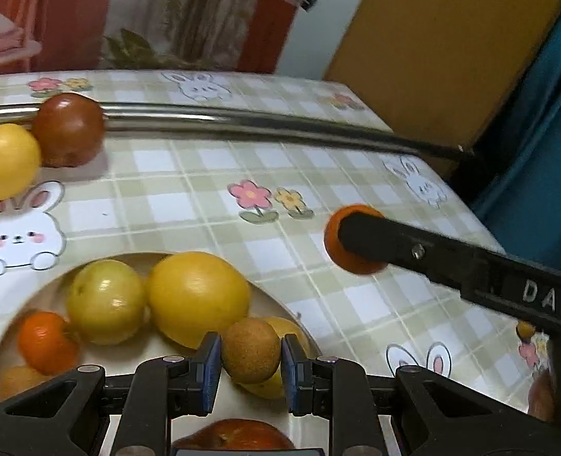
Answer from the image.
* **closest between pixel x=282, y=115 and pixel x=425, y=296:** Pixel x=425, y=296
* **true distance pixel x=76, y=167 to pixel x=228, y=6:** 49 centimeters
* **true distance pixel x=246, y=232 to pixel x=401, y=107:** 45 centimeters
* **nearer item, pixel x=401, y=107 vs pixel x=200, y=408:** Pixel x=200, y=408
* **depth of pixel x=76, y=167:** 28 centimeters
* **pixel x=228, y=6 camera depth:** 61 centimeters
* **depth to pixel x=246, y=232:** 30 centimeters
